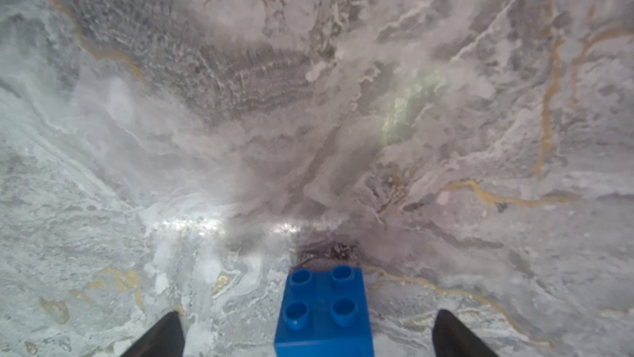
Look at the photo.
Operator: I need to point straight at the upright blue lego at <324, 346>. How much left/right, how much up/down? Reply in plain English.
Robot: 7 mm right and 1 mm down to line up with the upright blue lego at <324, 346>.
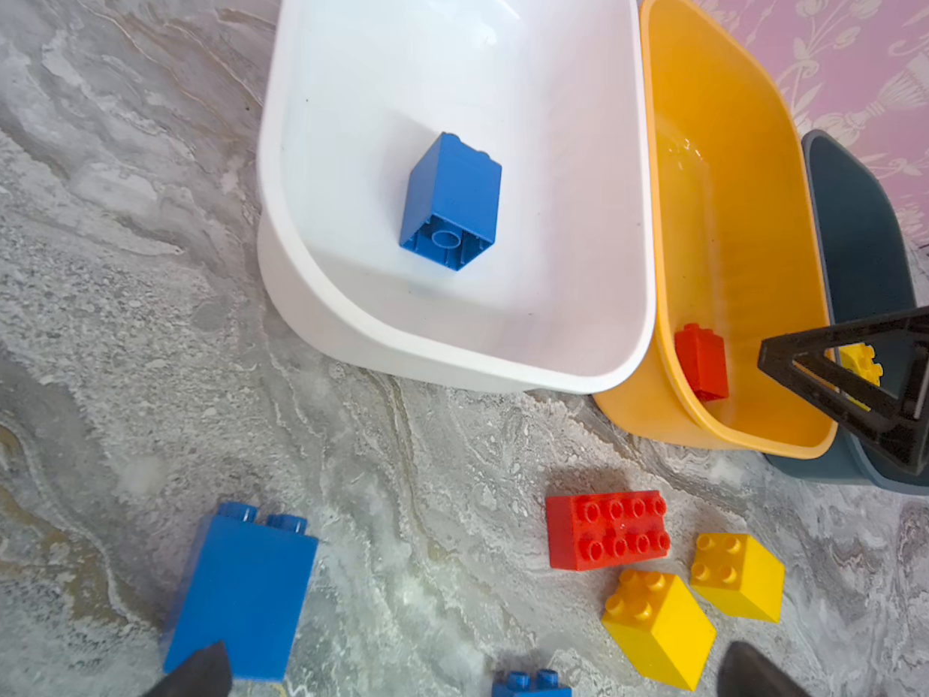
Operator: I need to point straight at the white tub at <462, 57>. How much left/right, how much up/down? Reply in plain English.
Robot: 2 mm left and 112 mm up to line up with the white tub.
